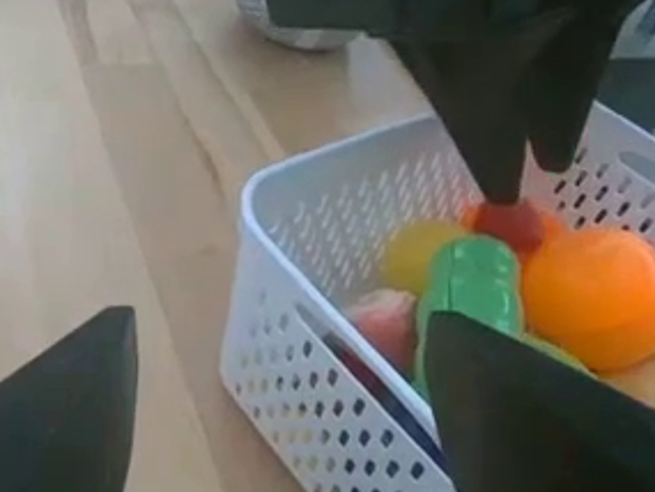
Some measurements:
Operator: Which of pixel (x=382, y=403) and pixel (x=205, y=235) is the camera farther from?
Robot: pixel (x=205, y=235)
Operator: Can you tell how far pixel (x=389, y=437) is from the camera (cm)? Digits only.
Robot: 21.7
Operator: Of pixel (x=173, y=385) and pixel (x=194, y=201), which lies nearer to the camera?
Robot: pixel (x=173, y=385)
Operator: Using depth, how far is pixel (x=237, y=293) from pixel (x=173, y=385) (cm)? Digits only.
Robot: 5.1
